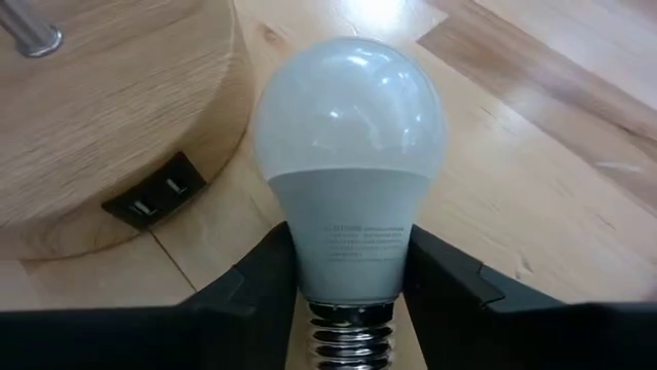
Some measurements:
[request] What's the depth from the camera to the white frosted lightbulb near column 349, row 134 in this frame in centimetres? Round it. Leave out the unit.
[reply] 7
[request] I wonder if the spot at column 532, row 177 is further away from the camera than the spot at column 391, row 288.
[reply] yes
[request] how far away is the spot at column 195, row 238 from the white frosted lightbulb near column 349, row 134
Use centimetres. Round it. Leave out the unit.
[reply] 8
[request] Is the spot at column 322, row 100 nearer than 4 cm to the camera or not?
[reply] no
